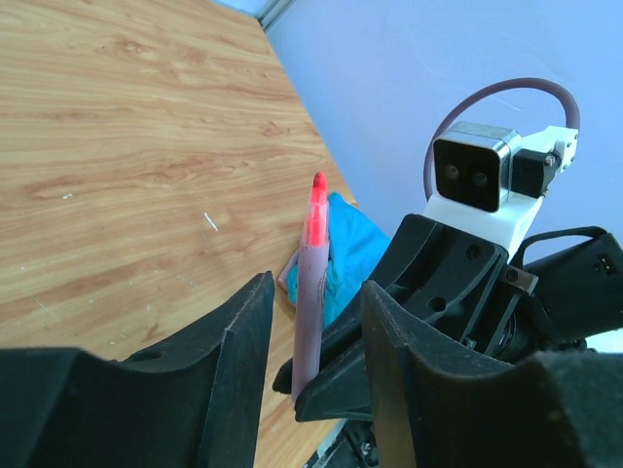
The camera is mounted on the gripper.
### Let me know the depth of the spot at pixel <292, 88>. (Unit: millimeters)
793 millimeters.

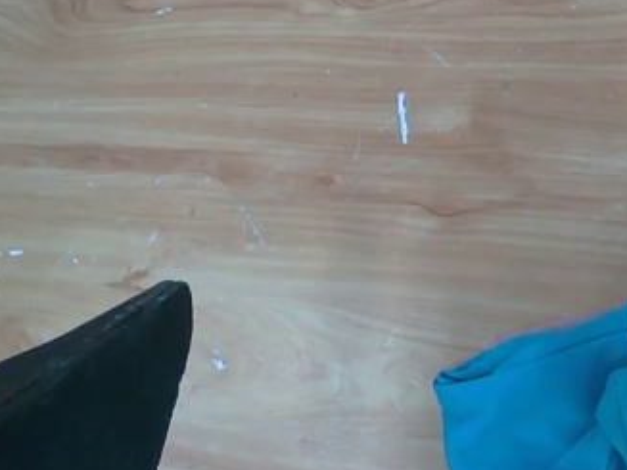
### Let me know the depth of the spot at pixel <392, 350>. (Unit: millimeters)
332 millimeters.

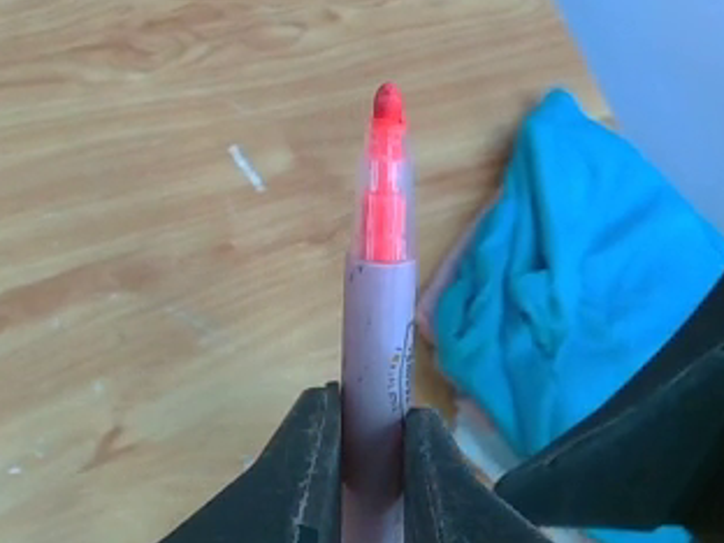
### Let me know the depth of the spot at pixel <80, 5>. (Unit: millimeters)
415 millimeters.

